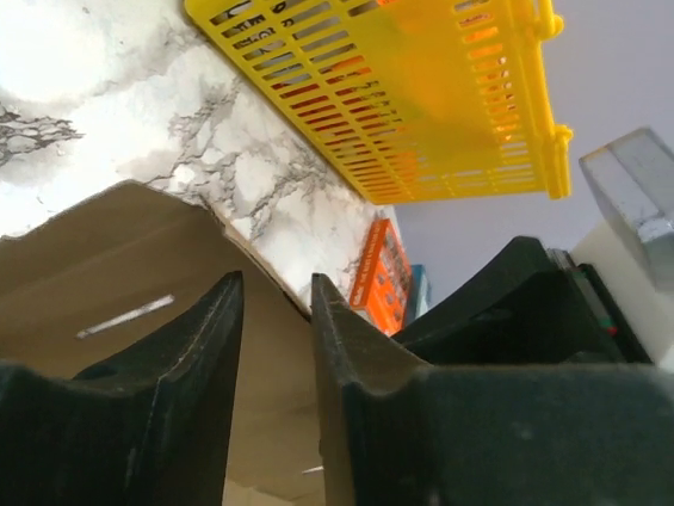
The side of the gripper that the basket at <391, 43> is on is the right.
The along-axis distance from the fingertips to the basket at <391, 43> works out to 253 millimetres.
